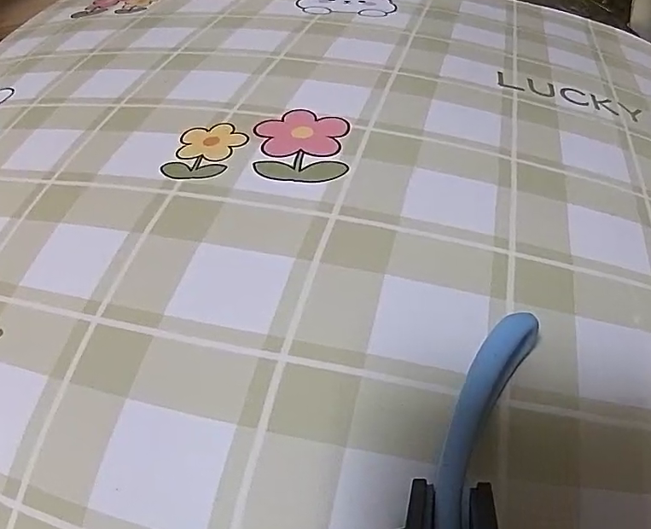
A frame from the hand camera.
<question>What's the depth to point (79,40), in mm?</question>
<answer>325 millimeters</answer>
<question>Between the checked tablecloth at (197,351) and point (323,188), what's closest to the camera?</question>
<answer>the checked tablecloth at (197,351)</answer>
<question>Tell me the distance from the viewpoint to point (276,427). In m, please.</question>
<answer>0.135 meters</answer>
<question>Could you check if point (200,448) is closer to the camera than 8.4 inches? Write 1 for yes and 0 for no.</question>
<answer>1</answer>
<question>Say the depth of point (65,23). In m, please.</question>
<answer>0.356 meters</answer>
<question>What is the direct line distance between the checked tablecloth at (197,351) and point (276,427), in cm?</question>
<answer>3.5 centimeters</answer>
